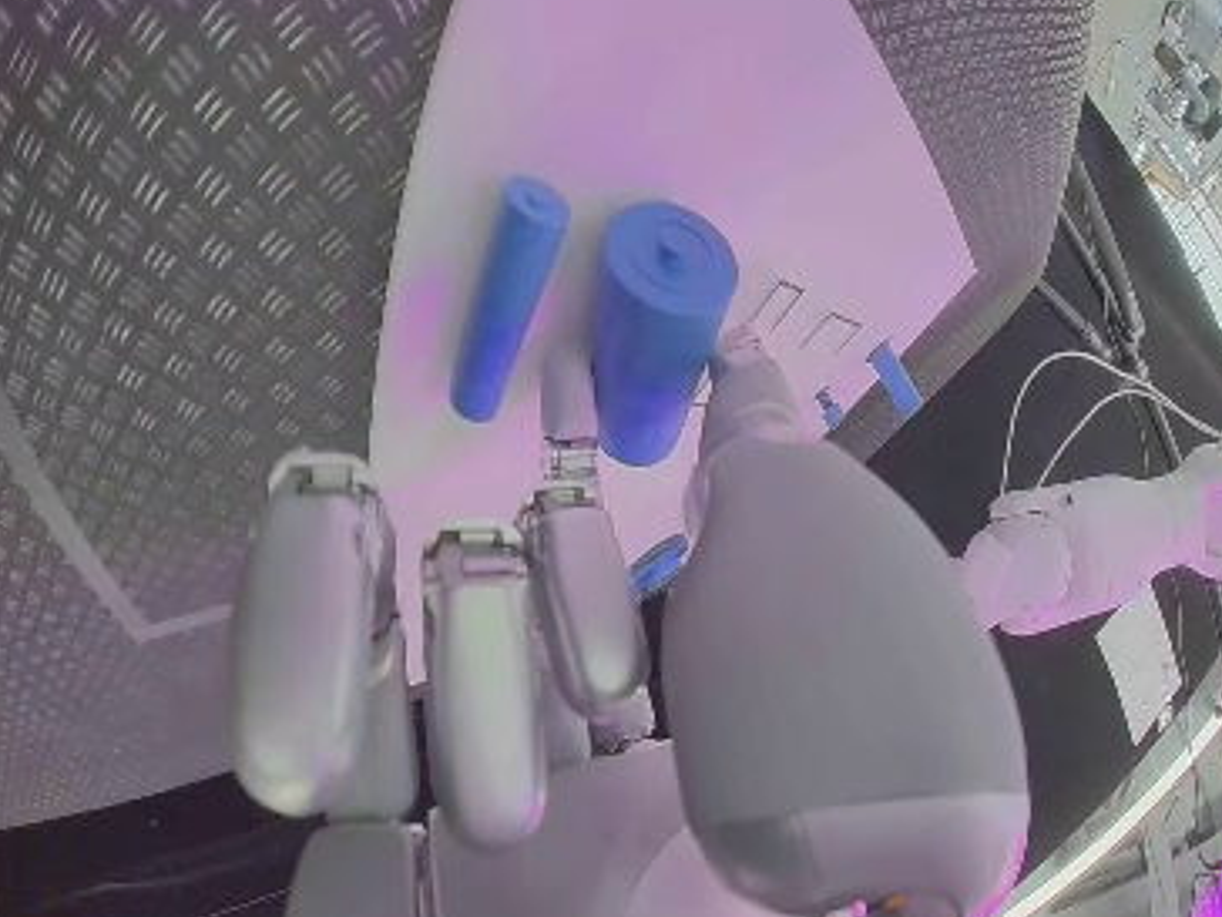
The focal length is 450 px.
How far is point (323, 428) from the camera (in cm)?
10.4
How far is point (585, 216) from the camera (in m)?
0.10
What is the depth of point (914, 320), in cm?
30.2
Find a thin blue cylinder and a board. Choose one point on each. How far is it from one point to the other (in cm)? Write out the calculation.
Thin blue cylinder: pixel (508, 297), depth ≈ 8.7 cm
Board: pixel (713, 15), depth ≈ 7.7 cm
Gap across the image ≈ 6.5 cm
Depth gap = 8.7 − 7.7 = 1.0 cm
Total distance = √(gap across the image² + depth gap²) = √(6.5² + 1.0²) = 6.6 cm
